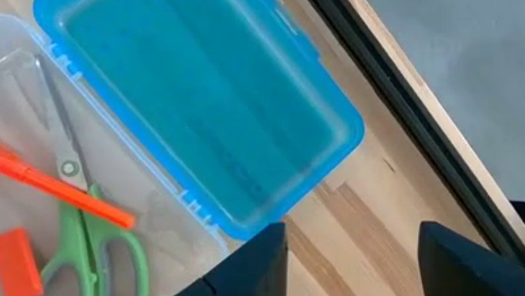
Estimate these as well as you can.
Horizontal side of the pen at pixel (21, 168) where the fingertips appear: right
Relative to the eraser at pixel (16, 263), the gripper is on the right.
Along the image's vertical axis, the eraser at pixel (16, 263) is displaced from the pen at pixel (21, 168) in this direction: down.
